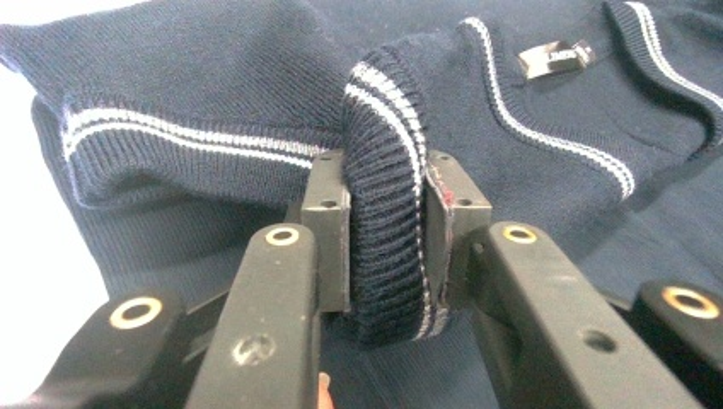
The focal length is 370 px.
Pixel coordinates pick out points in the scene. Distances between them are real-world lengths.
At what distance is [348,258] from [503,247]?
0.03 m

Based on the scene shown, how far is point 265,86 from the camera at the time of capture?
0.12 meters

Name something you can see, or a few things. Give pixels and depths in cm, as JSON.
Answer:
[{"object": "small label", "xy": [553, 58], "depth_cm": 19.6}]

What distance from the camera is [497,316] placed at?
74 mm

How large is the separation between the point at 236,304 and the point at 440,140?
115 mm

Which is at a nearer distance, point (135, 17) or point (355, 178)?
point (355, 178)

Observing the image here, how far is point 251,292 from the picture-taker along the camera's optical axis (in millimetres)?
62

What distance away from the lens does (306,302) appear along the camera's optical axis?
0.06m

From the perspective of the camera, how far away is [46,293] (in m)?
0.12

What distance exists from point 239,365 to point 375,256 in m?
0.05

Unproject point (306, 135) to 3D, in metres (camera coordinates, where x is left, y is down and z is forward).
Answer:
(0.018, -0.022, 0.118)

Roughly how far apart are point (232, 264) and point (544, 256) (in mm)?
91

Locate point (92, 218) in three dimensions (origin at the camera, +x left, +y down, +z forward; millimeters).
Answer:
(85, 4, 116)

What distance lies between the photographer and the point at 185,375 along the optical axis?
6.3cm

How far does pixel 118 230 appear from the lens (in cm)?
11.4

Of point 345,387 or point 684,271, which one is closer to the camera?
point 345,387

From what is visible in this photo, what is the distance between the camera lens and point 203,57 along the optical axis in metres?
0.13

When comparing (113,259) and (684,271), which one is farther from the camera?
(684,271)
